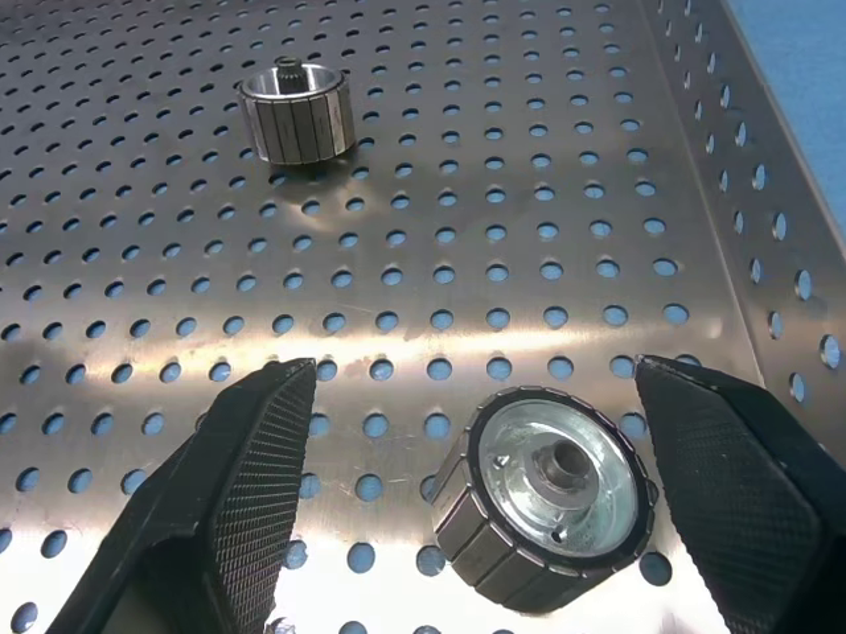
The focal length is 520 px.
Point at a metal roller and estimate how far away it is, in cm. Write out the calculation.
Pixel: (295, 102)
Opposite edges: (247, 122), (349, 97)
Span in pixels = √((349 − 247)² + (122 − 97)²) = 105 px
Real span ≈ 3.8 cm
Depth = focal length × real span ÷ span in pixels = 520 × 3.8 ÷ 105 = 18.8 cm
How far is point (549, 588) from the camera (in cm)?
9.2
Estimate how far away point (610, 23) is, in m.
0.231
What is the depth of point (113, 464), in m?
0.142
